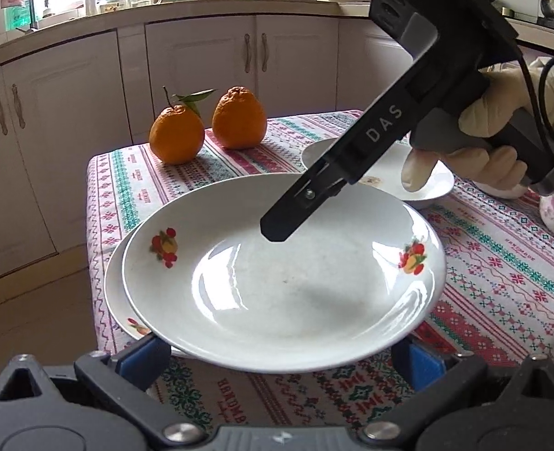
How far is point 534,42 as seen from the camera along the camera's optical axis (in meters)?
0.579

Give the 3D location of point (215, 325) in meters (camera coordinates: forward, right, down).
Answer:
(0.170, -0.032, 0.051)

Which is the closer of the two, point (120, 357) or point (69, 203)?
point (120, 357)

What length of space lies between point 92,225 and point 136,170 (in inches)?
5.37

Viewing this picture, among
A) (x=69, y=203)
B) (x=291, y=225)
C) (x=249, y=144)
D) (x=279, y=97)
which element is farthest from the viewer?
(x=279, y=97)

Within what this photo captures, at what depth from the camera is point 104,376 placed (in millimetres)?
76

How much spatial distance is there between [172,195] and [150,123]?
0.777 m

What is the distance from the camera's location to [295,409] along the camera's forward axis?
0.558 feet

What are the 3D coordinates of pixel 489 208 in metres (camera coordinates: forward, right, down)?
(0.362, 0.261, -0.025)

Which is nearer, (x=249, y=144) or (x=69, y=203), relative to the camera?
(x=249, y=144)

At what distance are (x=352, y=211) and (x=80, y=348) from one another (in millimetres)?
963

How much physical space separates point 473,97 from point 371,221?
0.104 metres

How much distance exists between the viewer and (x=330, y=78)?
1.315 metres

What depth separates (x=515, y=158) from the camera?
0.173m

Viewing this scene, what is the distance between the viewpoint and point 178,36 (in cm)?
93.9

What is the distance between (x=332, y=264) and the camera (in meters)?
0.214

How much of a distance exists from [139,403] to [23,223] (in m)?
1.185

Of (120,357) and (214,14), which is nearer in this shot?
(120,357)

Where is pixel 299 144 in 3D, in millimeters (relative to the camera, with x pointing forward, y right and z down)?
(523, 35, -127)

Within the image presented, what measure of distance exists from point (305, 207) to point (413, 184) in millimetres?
83

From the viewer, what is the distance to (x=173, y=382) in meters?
0.183

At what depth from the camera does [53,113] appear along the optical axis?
83.7cm

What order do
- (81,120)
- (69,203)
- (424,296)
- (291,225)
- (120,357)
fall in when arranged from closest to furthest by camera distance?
(120,357) → (424,296) → (291,225) → (81,120) → (69,203)
